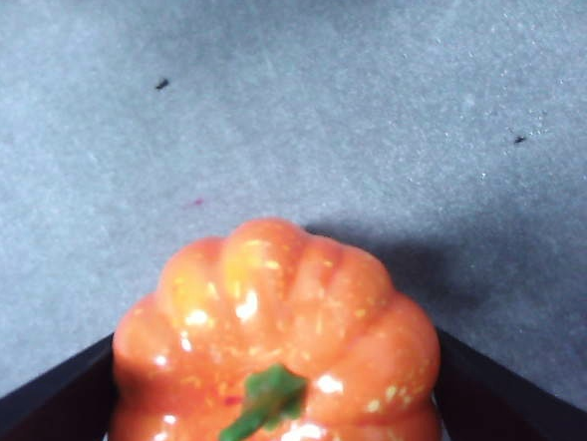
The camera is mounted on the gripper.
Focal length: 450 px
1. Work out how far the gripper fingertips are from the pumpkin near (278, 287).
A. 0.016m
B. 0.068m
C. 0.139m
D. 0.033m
D
